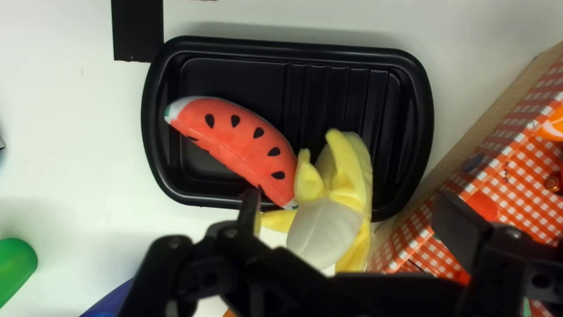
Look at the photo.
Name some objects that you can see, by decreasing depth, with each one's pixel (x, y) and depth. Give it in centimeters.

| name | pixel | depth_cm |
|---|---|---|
| green plastic object | [18, 260] | 34.9 |
| black plastic tray | [383, 96] | 29.9 |
| orange plush toy | [237, 137] | 27.3 |
| plush banana toy | [330, 225] | 24.3 |

